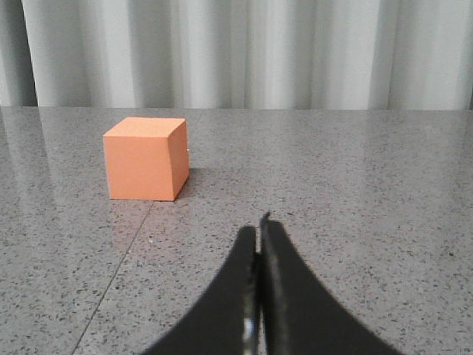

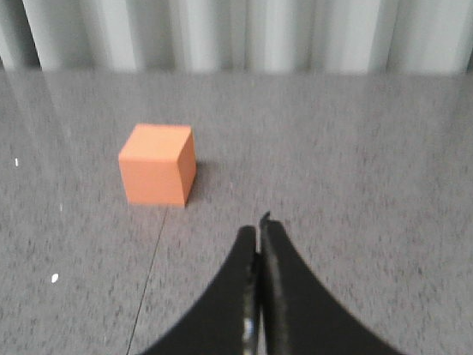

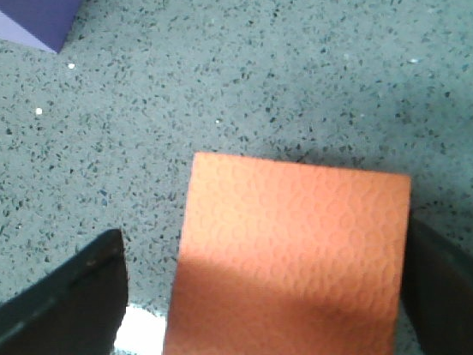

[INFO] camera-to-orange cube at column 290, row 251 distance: 4.3in.
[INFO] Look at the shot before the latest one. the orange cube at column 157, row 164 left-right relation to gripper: Left.
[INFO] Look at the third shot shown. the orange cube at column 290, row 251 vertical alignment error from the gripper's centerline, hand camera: Up 0.2in.
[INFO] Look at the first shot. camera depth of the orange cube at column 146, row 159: 14.9in.
